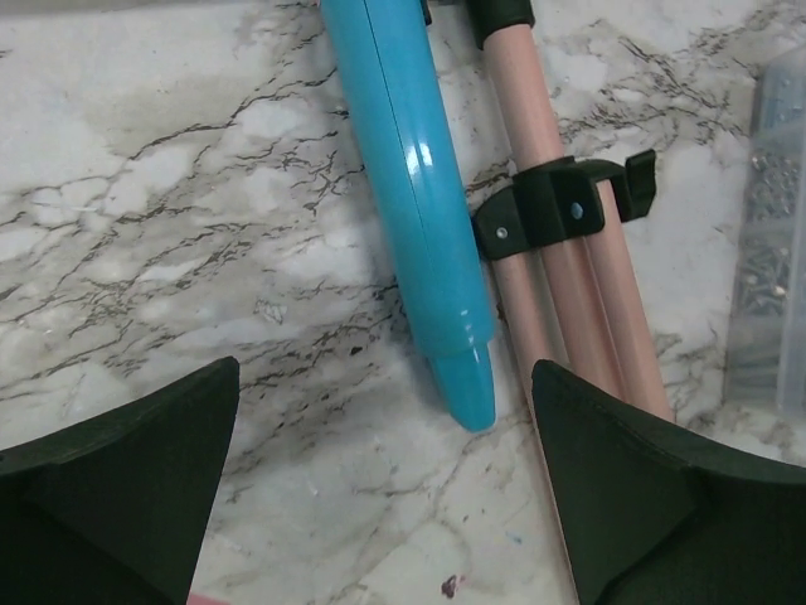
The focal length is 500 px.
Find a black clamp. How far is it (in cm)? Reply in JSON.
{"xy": [549, 207], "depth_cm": 18.5}
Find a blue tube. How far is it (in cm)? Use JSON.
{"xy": [379, 37], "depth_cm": 16.1}
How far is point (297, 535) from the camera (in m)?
0.190
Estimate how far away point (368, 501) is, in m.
0.200
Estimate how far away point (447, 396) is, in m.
0.191
